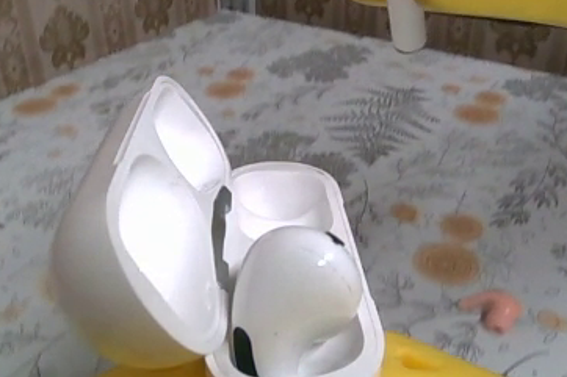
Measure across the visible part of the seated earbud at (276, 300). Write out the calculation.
Actual size: about 1.4 cm
Edge pixels: (234, 290), (351, 319)
Size in the image = sqrt((351 - 234)^2 + (319 - 290)^2) = 121 px
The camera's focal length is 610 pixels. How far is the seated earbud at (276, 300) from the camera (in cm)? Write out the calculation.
Depth = focal length * actual size / size in the image = 610 * 1.4 / 121 = 7.1 cm
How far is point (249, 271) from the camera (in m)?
0.072
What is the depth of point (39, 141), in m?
0.515
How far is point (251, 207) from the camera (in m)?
0.105
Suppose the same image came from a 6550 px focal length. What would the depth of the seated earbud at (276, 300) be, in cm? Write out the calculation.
Depth = focal length * actual size / size in the image = 6550 * 1.4 / 121 = 75.8 cm
